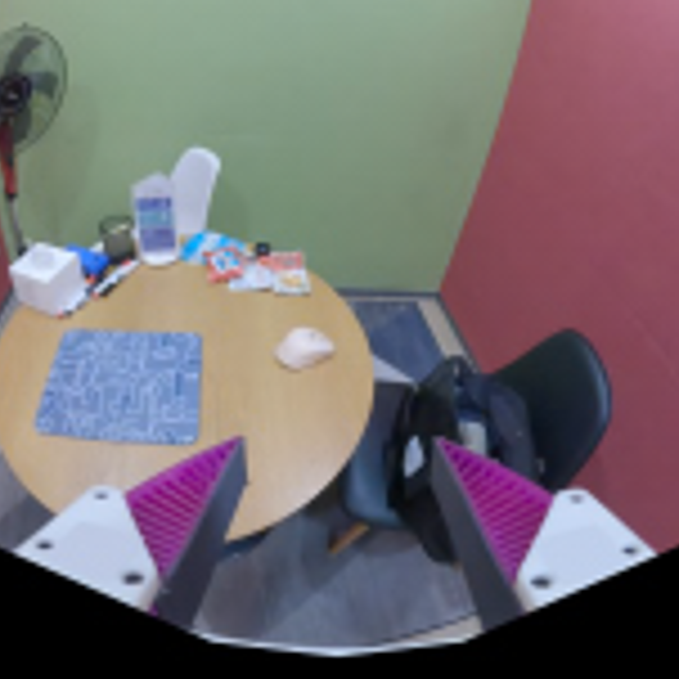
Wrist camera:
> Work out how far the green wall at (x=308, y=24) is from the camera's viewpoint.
1.116 meters.
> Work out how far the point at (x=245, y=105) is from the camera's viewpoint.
1.313 meters.
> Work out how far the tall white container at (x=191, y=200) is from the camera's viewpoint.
1.230 meters.
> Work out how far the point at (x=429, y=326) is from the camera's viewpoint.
2.094 meters.
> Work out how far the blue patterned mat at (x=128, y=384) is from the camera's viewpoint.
0.610 meters.
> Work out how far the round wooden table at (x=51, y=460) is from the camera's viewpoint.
0.471 meters.
